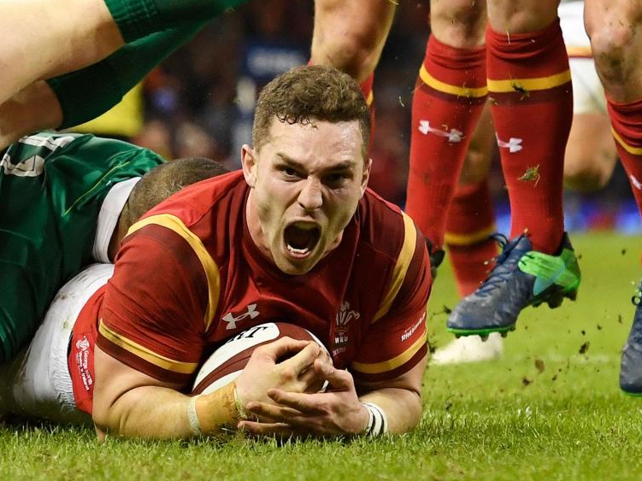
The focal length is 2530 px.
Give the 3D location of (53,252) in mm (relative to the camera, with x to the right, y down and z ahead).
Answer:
(-780, 35, 7358)

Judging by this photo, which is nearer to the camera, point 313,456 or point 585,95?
point 313,456

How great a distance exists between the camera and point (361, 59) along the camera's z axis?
365 inches

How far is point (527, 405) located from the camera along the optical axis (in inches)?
331

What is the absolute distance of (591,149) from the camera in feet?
37.6

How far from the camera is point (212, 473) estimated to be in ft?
16.8

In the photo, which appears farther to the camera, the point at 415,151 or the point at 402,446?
the point at 415,151

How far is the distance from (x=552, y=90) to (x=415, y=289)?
6.35 feet

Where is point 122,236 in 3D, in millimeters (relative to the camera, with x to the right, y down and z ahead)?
(-591, -13, 7527)

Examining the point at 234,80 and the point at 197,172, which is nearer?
the point at 197,172

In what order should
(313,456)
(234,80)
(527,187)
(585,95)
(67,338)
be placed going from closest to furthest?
(313,456) → (67,338) → (527,187) → (585,95) → (234,80)

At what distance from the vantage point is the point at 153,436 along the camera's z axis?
5.99m

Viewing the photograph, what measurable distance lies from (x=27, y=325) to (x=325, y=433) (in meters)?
1.52

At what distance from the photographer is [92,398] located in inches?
259

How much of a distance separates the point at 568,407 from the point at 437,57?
149 centimetres

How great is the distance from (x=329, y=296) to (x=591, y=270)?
14322 mm

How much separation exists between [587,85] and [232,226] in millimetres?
6226

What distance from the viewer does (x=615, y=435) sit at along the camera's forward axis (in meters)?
6.49

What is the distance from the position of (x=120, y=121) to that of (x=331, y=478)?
19823 millimetres

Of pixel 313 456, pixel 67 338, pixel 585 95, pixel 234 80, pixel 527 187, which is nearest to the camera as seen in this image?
pixel 313 456

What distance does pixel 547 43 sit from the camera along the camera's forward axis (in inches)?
324

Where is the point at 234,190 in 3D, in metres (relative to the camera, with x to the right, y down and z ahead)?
(-0.22, -0.13, 6.40)

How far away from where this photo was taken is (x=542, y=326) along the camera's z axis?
14438 millimetres
